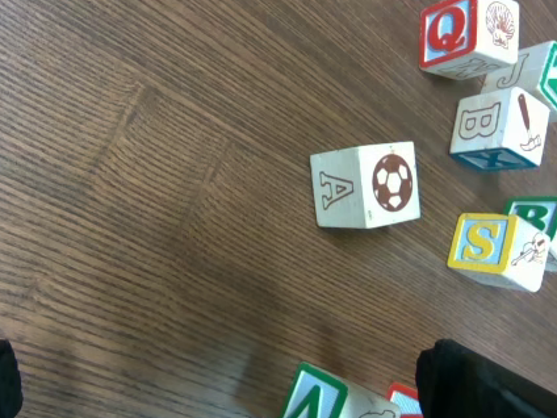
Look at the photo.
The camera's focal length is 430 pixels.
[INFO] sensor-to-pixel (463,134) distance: 227 millimeters
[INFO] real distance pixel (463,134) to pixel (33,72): 197 millimeters
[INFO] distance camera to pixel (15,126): 122 millimeters
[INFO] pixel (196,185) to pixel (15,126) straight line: 62 millimeters
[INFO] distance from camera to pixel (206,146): 157 millimeters
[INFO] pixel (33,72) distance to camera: 124 millimeters
